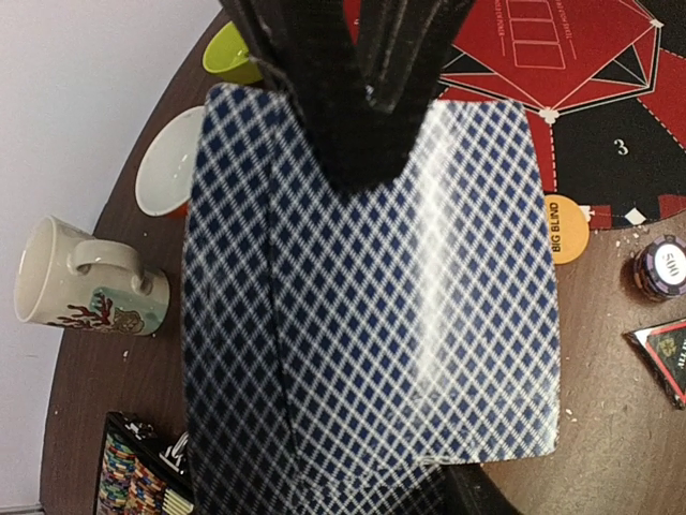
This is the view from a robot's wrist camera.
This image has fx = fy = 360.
From the viewpoint of this shot, is pixel (191, 106) under 66 cm away? Return JSON.

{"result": true}

Tell me the distance from the viewpoint to pixel (533, 265). Report lengths in cm. Return JSON.

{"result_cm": 7}

Estimate the camera's range to pixel (107, 417). Report lengths in cm. Return JSON.

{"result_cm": 28}

Which would the camera see as farther away: pixel (409, 397) or pixel (75, 307)? Return JSON.

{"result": "pixel (75, 307)"}

Estimate how far from the lens pixel (582, 358) is. Report lengths in cm. Return JSON.

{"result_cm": 20}

What's the distance to pixel (295, 307) from the camera position, in cm? Return JSON.

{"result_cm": 6}

Distance between pixel (191, 106) and pixel (107, 417) please
Report lengths in cm. Return JSON.

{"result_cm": 38}

